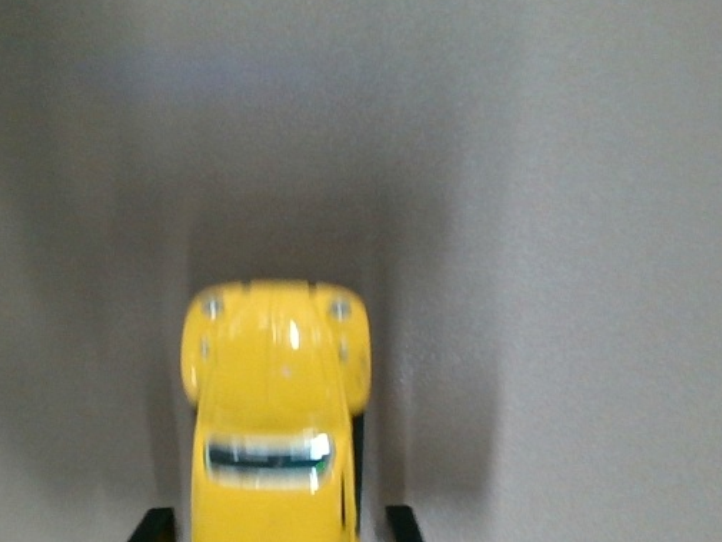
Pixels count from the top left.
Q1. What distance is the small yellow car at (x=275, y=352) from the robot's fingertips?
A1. 0.068 m

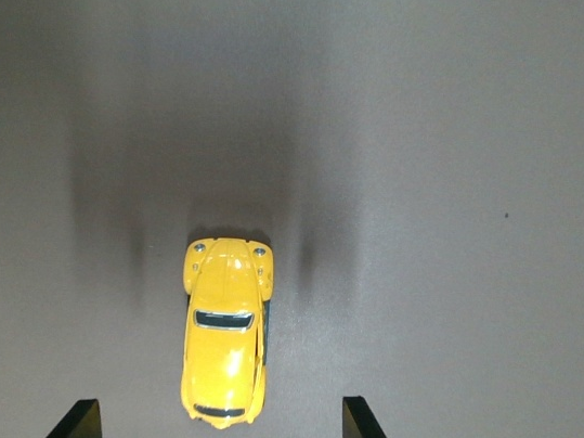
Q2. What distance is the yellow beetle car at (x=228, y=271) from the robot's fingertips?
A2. 0.058 m

